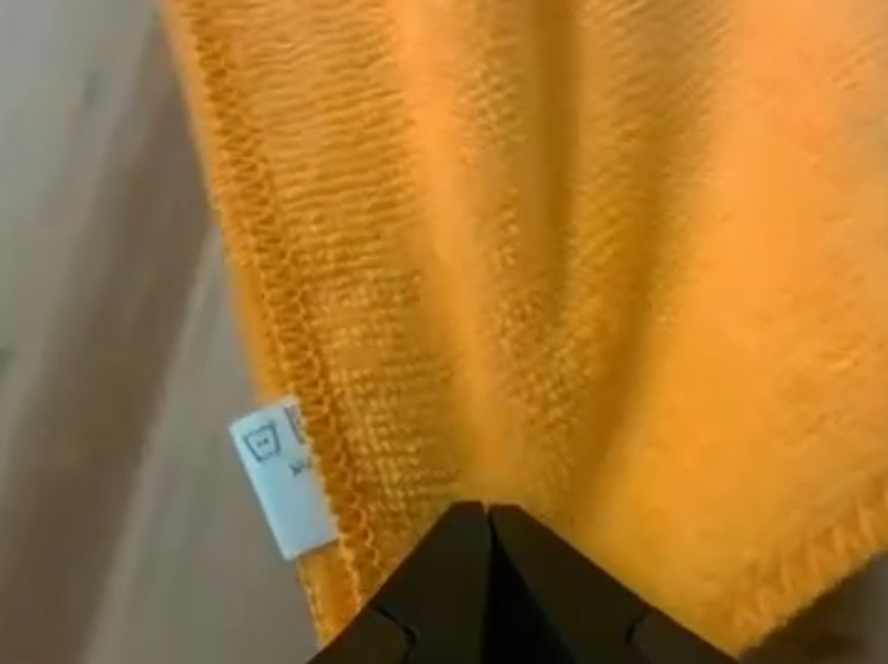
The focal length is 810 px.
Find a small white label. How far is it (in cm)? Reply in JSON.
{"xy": [277, 476], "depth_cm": 10.9}
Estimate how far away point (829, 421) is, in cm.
10.8
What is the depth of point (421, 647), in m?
0.065
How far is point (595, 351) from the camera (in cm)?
11.3
